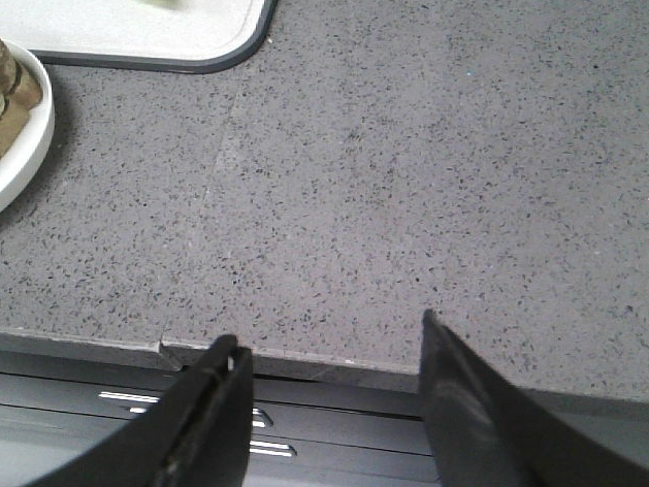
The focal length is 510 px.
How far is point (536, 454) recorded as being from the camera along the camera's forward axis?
67mm

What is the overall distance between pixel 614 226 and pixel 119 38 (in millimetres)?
349

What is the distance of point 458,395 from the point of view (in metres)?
0.088

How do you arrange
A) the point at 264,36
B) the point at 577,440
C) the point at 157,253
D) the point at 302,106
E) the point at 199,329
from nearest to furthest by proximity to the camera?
the point at 577,440, the point at 199,329, the point at 157,253, the point at 302,106, the point at 264,36

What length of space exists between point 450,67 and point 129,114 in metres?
0.220

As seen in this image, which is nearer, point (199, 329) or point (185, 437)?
point (185, 437)

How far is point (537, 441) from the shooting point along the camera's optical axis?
2.78 inches

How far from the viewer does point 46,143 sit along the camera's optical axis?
315 millimetres

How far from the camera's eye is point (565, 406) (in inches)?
9.83

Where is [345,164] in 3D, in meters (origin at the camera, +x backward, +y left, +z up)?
(-0.311, -0.013, 0.049)

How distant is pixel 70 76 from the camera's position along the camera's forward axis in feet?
1.187

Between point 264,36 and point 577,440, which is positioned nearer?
point 577,440

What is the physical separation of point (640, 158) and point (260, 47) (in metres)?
0.258

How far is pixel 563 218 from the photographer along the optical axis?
0.284 meters

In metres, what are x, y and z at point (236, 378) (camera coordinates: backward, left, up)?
(-0.094, 0.016, -0.025)

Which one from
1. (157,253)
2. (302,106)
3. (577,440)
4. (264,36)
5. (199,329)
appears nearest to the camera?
(577,440)

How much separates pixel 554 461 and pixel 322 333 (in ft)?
0.646

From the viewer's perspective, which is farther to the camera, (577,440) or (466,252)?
(466,252)

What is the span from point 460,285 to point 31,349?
237 mm

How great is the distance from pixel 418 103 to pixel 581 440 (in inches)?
11.34

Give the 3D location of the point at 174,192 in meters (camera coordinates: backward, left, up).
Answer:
(-0.307, 0.091, 0.031)

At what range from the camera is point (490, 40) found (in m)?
0.356

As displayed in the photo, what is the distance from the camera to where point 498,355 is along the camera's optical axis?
249 mm
